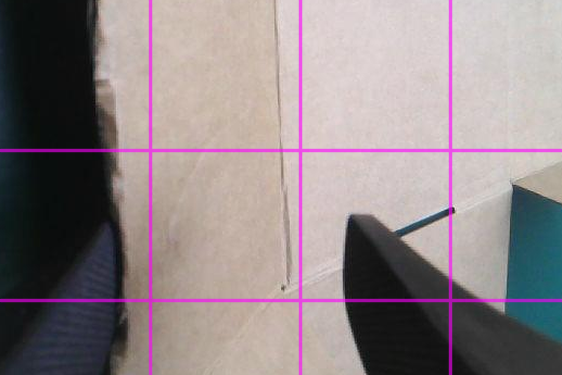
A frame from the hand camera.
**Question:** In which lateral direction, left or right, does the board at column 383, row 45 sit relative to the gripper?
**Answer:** Right.

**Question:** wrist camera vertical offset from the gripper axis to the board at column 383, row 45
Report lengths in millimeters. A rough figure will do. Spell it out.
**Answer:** Sixteen millimetres up.

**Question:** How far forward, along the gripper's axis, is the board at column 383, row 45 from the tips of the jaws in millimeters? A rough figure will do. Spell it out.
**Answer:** One hundred thirty-four millimetres.

